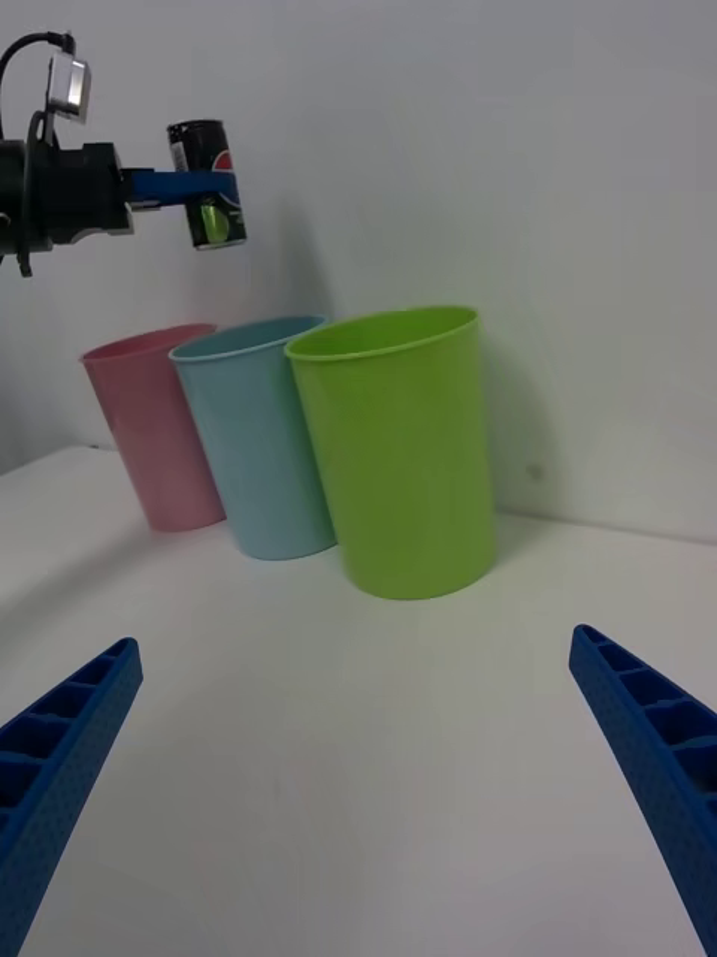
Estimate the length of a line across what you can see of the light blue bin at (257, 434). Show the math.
True size: about 25.0 cm
Edges: (245, 325), (258, 558)
Apparent size = sqrt((258 - 245)^2 + (558 - 325)^2) = 233 px
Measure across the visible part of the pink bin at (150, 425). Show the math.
True size: about 24.7 cm
Edges: (147, 332), (158, 530)
Apparent size = sqrt((158 - 147)^2 + (530 - 332)^2) = 198 px
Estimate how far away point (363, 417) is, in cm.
43.7
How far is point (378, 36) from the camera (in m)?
0.484
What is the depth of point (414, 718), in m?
0.399
